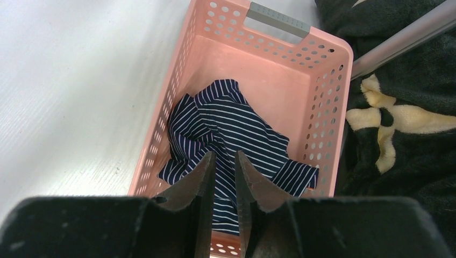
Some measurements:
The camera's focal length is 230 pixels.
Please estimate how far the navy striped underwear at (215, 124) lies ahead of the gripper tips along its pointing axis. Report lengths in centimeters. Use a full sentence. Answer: The approach-axis offset between the TCP and the navy striped underwear at (215, 124) is 9.8 centimeters.
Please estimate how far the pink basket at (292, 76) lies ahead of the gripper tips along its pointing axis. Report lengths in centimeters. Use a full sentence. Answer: The approach-axis offset between the TCP and the pink basket at (292, 76) is 21.0 centimeters.
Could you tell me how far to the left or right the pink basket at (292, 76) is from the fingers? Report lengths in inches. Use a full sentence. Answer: Measured left/right from the fingertips, the pink basket at (292, 76) sits 4.1 inches right.
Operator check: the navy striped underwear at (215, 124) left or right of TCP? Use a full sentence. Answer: To line up with the navy striped underwear at (215, 124), the gripper must shift left.
